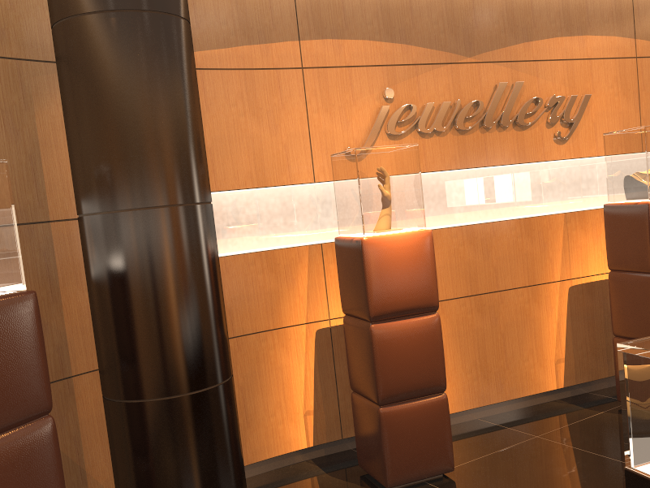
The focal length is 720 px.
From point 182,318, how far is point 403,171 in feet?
5.28

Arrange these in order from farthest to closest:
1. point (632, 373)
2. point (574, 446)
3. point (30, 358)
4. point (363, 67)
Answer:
point (363, 67) > point (574, 446) > point (30, 358) > point (632, 373)

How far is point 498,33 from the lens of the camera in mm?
5220

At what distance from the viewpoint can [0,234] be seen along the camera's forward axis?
107 inches

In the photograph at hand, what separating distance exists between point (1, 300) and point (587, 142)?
440 centimetres

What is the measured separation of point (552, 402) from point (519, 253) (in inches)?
47.5

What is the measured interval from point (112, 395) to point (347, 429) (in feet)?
6.76

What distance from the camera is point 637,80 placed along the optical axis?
18.5 feet

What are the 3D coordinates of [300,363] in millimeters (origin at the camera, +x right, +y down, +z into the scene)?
(-161, 791, 4756)

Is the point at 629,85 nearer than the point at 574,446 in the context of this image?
No

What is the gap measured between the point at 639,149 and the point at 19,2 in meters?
3.85

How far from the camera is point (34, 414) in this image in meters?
2.75

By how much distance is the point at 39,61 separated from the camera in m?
3.85

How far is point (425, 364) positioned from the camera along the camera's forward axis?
4.16 metres

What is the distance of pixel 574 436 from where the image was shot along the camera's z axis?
470 centimetres

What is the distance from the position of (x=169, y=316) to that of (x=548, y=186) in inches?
131

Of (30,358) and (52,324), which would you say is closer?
(30,358)

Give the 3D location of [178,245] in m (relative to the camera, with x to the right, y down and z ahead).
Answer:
(-0.65, 0.01, 3.20)

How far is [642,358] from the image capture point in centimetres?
196

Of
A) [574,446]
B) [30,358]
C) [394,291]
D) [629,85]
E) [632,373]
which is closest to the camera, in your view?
[632,373]

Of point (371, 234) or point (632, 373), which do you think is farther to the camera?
point (371, 234)

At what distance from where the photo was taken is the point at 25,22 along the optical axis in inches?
149

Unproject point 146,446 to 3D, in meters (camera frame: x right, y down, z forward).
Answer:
(-0.79, 0.90, 3.20)
